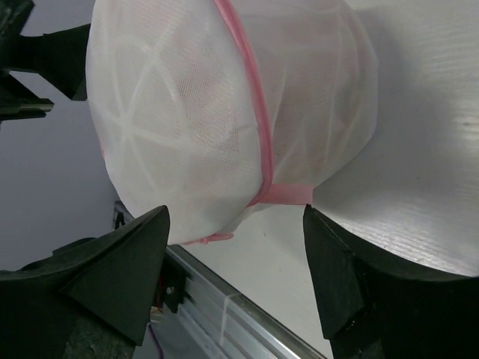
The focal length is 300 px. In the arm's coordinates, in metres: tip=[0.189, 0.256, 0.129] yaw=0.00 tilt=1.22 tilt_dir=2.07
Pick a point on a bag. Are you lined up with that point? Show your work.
Bag: pixel (209, 105)
Where the gripper would land if lowered vertically: (235, 214)
Error right in the image: about 0.019 m (measured in the arm's xy plane; from this camera angle, the point appears left of the landing spot)
Error up in the image: about 0.046 m
Image right, in the arm's axes = (cos(yaw), sin(yaw)) = (cos(0.00), sin(0.00)) = (1.000, 0.000)
Image up, in the arm's axes = (-sin(yaw), cos(yaw)) = (0.000, 1.000)
Move = error right * image right + error up * image up = 0.019 * (1.000, 0.000) + 0.046 * (0.000, 1.000) = (0.019, 0.046) m
Goal = tip + move = (0.189, 0.256) + (0.019, 0.046) = (0.208, 0.302) m
Distance to move = sqrt(0.019^2 + 0.046^2) = 0.050 m
Lined up (within 0.02 m)? 0.050 >= 0.02, so no
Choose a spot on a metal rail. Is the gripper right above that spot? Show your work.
Metal rail: pixel (224, 314)
Where the gripper would land if lowered vertically: (235, 214)
Error right in the image: about -0.186 m
Error up in the image: about -0.125 m
Image right, in the arm's axes = (cos(yaw), sin(yaw)) = (cos(0.00), sin(0.00)) = (1.000, 0.000)
Image up, in the arm's axes = (-sin(yaw), cos(yaw)) = (0.000, 1.000)
Move = error right * image right + error up * image up = -0.186 * (1.000, 0.000) + (-0.125) * (0.000, 1.000) = (-0.186, -0.125) m
Goal = tip + move = (0.189, 0.256) + (-0.186, -0.125) = (0.003, 0.131) m
Distance to move = sqrt((-0.186)^2 + (-0.125)^2) = 0.224 m
Lined up (within 0.02 m)? 0.224 >= 0.02, so no
